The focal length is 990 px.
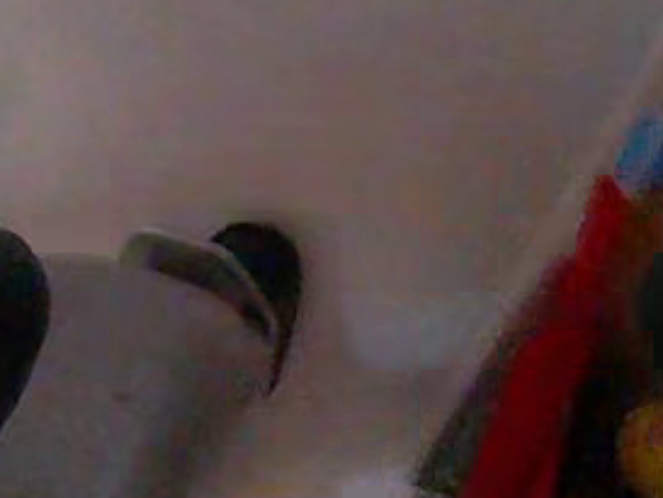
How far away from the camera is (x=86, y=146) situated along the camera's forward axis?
616 mm

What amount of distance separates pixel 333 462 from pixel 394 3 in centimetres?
29.5

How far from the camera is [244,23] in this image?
60.7 cm

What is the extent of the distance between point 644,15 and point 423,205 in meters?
0.179

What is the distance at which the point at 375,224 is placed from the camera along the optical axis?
0.627 m

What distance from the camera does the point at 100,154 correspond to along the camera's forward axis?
0.617 meters

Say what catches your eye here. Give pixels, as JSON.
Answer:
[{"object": "red packet", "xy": [523, 491]}]

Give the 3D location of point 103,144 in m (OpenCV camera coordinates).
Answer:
(-0.145, -0.066, 0.616)

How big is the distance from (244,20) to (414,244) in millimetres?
177

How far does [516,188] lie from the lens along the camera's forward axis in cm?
62.4

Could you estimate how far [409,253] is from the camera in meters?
0.630

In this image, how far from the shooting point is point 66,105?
611 mm

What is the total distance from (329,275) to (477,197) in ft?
0.345

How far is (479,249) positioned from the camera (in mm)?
629

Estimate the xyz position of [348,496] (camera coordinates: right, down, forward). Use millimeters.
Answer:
(10, 159, 652)
